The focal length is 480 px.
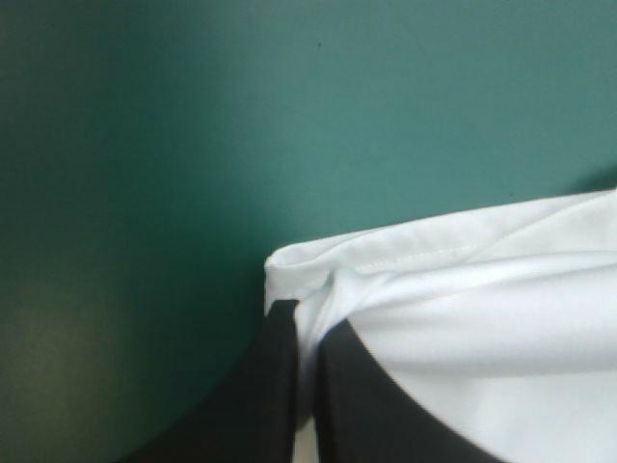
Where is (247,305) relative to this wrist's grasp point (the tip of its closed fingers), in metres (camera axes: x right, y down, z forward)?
(-0.024, 0.006, 0.063)

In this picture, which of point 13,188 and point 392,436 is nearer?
point 392,436

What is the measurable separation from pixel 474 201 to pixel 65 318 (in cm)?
16.4

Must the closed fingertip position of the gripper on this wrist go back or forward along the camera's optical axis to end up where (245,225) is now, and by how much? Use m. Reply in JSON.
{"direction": "forward", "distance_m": 0.065}

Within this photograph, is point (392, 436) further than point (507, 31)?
No

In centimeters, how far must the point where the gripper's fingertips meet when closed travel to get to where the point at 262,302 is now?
6.7

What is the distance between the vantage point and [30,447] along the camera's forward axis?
0.565 ft

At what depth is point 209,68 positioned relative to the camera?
18.7cm

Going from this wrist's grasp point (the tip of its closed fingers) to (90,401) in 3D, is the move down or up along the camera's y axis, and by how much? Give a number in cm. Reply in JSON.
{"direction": "down", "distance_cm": 3.9}

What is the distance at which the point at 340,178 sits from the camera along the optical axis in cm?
19.1

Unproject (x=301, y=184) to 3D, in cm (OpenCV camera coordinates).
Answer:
(-0.1, -0.9, 18.9)

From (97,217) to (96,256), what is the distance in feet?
0.047

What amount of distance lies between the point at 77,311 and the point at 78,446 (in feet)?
0.158

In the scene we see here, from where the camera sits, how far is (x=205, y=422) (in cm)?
6.7

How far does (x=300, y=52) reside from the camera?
19.1 centimetres

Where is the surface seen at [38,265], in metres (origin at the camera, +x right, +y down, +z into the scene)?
(-0.097, 0.021, 0.176)

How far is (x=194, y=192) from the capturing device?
184 millimetres

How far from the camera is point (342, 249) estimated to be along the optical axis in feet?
0.589

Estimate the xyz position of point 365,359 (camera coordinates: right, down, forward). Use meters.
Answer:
(0.011, 0.028, 0.087)

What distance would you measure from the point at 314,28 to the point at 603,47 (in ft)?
0.407

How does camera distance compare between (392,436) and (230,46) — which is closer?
(392,436)

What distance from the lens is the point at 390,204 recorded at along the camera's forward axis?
0.192m

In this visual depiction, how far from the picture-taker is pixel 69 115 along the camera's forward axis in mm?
180

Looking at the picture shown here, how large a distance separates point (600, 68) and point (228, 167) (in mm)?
162
